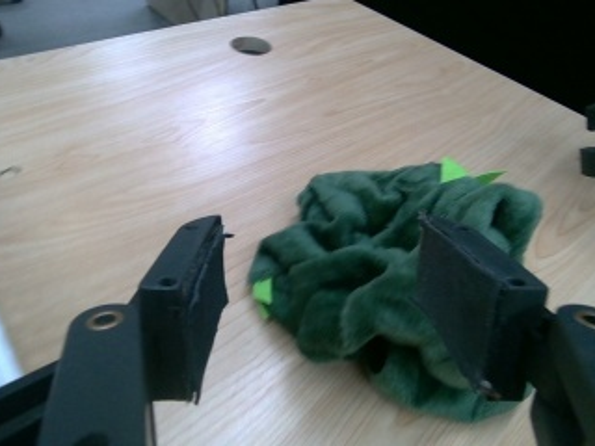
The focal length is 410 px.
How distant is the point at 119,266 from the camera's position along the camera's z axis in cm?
25.0

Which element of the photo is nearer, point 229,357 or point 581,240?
point 229,357

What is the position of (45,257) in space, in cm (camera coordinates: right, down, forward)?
(-15.9, 2.2, 24.5)

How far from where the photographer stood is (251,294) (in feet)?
0.824

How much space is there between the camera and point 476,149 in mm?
400

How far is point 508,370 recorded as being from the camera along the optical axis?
7.5 centimetres

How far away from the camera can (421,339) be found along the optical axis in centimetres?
18.8

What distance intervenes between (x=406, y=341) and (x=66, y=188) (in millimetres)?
252

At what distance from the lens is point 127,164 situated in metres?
0.312

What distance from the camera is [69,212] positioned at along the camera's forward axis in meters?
0.272

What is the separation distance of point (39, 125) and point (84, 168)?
0.070 metres

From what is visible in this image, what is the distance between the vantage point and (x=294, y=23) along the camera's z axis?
0.542 m

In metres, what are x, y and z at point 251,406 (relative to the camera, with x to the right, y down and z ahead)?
(-0.024, 0.095, 0.207)

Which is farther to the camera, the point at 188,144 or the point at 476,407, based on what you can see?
the point at 188,144

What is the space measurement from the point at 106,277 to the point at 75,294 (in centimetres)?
2.0

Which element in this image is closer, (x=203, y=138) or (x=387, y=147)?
(x=203, y=138)

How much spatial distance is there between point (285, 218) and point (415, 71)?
1.003 feet
